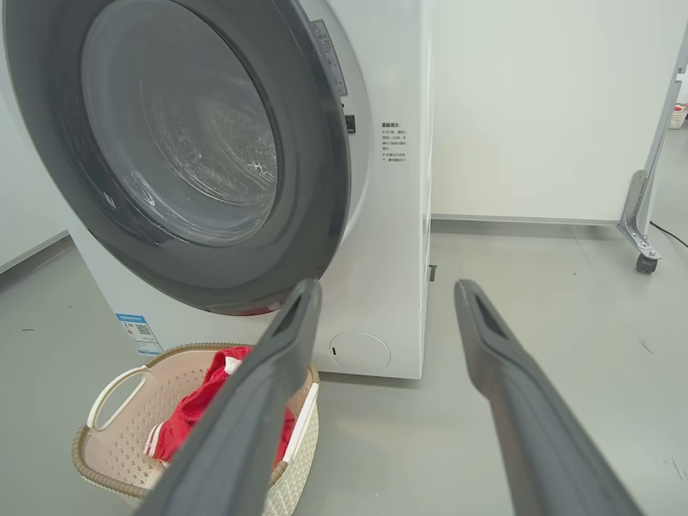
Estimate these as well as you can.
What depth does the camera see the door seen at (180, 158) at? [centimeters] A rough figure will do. The depth is 52cm.
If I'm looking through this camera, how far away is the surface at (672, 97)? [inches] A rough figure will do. The depth is 29in.
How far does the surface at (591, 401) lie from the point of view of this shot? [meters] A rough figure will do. Around 0.55m.
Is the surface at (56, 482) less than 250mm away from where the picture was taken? No
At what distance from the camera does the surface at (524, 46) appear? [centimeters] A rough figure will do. Its depth is about 77cm.
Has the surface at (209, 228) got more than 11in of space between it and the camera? Yes
